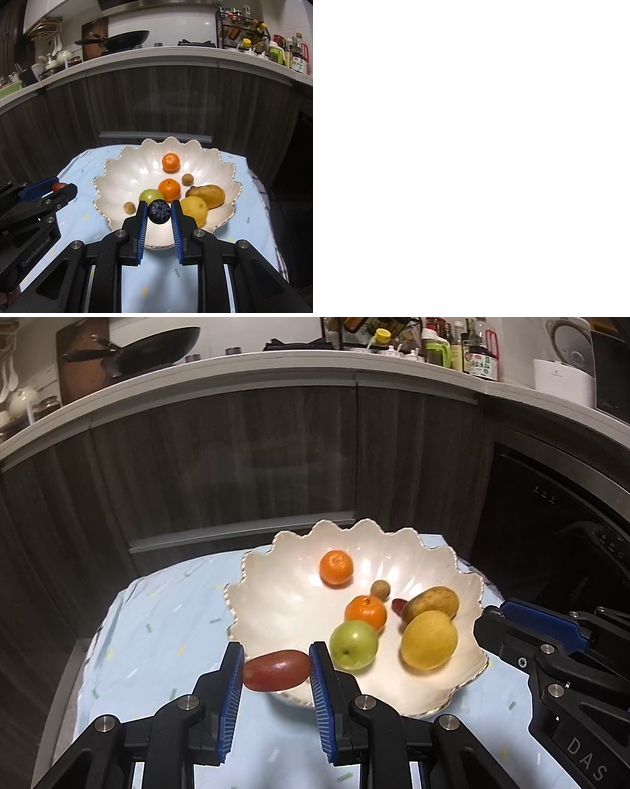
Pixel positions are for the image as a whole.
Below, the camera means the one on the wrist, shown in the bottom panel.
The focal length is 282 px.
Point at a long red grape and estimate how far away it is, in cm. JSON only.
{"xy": [277, 671], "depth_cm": 10.9}
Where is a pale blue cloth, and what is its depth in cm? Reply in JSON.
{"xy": [169, 634], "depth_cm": 32.8}
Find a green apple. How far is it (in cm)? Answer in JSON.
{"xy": [354, 645], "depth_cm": 24.3}
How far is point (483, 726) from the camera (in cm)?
18.9
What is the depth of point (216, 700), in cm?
7.8
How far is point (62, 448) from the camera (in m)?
0.467
